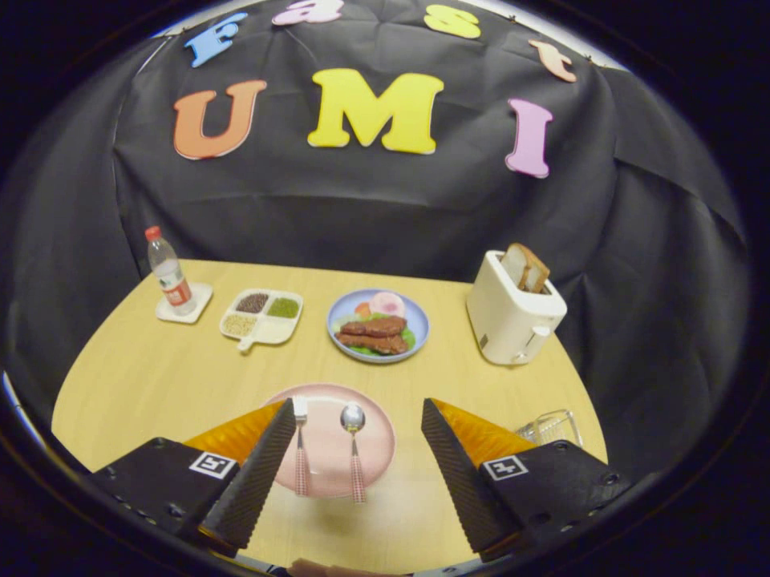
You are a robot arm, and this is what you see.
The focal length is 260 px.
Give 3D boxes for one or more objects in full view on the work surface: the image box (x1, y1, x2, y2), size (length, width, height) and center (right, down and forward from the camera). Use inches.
1. white divided dish: [219, 288, 303, 353], [6.4, 5.1, 0.8], [-9.6, 3.4, 18.2] in

